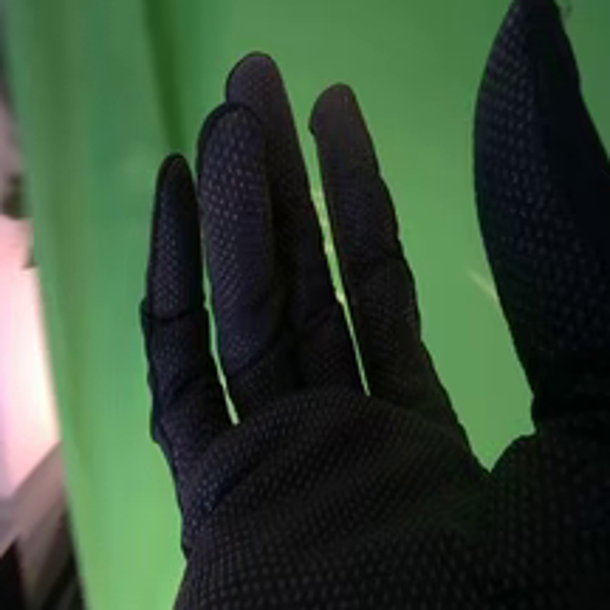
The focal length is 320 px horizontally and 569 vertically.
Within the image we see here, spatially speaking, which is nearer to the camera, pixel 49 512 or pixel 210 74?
pixel 210 74

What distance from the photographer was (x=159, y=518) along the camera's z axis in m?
0.899

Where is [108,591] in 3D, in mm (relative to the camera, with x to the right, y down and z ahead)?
(-584, 480, 950)

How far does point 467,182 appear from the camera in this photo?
27.01 inches

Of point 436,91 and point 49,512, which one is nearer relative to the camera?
point 436,91

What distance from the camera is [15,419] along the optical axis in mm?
2755

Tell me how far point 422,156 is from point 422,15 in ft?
0.518

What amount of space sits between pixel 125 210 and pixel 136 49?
20.4 cm

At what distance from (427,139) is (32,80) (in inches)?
34.02

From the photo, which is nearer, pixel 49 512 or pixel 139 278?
pixel 139 278

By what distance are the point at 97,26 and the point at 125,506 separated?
0.701 meters

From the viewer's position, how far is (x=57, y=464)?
125.06 inches

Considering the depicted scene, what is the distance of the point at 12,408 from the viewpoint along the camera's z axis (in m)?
2.730

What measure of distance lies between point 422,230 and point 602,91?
390 mm

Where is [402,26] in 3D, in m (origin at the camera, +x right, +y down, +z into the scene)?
(0.199, -0.320, 0.644)

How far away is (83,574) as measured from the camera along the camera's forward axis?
94.9cm

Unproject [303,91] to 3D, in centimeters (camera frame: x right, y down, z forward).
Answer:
(-0.3, -25.7, 68.1)

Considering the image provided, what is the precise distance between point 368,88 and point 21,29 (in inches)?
29.19

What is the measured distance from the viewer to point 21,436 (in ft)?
9.224

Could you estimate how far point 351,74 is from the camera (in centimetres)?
65.9

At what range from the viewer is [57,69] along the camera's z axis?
703mm
